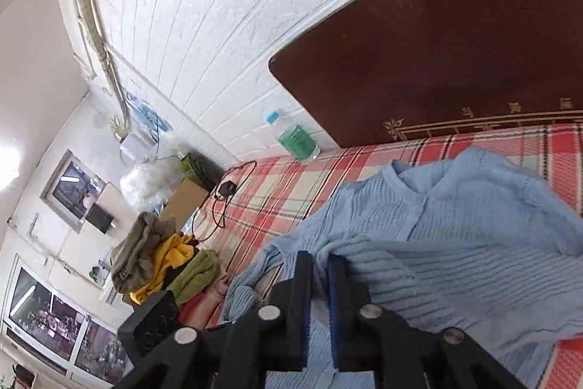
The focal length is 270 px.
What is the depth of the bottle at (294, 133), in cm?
65.4
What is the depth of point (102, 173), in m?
1.76
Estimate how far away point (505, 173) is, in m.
0.23
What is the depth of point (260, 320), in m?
0.07
